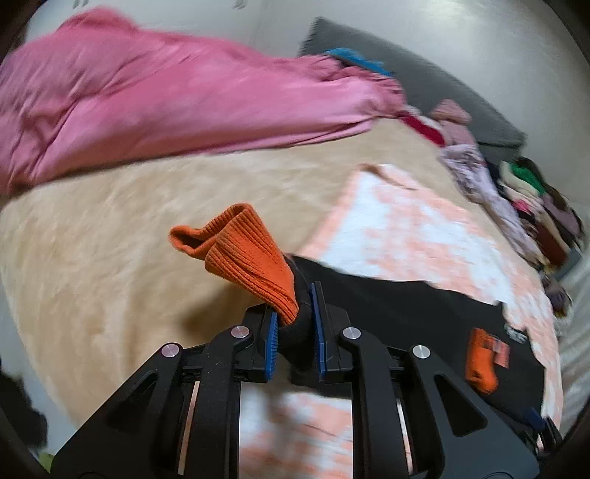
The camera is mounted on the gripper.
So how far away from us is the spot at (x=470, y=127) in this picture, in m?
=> Approximately 1.287 meters.
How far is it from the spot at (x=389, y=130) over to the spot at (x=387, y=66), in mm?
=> Just about 1033 millimeters.
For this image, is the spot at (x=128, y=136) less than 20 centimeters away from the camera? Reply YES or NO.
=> NO.
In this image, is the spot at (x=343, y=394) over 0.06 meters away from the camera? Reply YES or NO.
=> YES.
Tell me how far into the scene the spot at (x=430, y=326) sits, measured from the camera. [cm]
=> Maybe 21.1 centimeters.
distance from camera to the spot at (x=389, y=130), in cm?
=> 91.7 centimeters.
